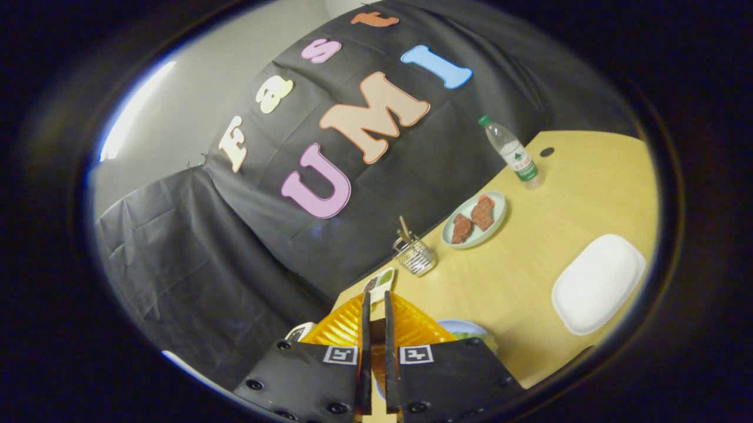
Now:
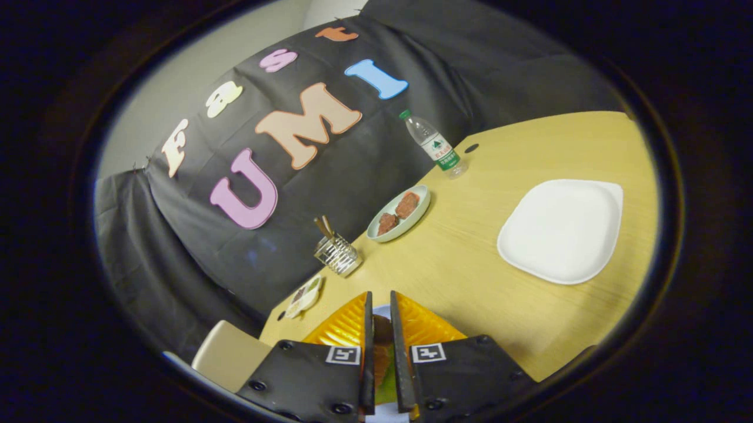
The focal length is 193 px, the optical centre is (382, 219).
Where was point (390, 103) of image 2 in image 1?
[458, 92]
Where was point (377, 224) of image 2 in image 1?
[452, 225]
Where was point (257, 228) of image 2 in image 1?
[330, 218]
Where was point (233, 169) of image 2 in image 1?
[302, 163]
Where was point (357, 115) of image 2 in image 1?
[425, 106]
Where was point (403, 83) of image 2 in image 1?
[467, 71]
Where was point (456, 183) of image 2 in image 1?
[534, 195]
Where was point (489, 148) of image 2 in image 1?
[566, 157]
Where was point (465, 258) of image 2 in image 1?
[525, 289]
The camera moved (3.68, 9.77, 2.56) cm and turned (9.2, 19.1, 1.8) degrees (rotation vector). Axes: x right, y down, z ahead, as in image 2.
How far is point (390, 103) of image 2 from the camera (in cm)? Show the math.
Match in image 1: (458, 92)
Lens distortion: too large to triangulate
Depth by eye ≈ 73.3 cm
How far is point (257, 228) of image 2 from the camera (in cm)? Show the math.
Match in image 1: (330, 218)
Lens distortion: too large to triangulate
Depth by eye ≈ 73.0 cm
